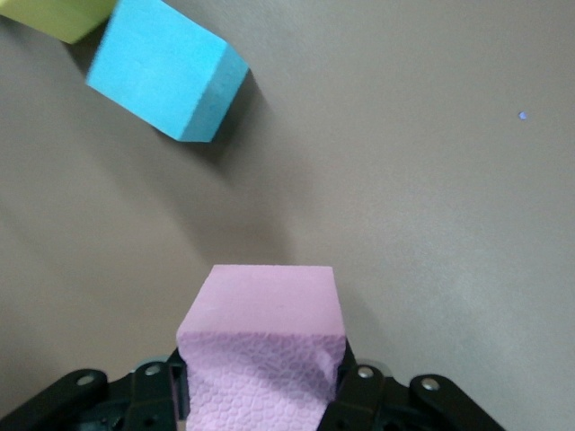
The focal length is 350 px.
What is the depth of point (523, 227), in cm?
24.3
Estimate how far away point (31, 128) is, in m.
0.26
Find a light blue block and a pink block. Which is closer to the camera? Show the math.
Light blue block: at (166, 67), depth ≈ 18.6 cm
Pink block: at (261, 345), depth ≈ 12.2 cm
Compare the depths: 12.2 < 18.6
Closer to the camera: pink block
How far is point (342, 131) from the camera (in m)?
0.24
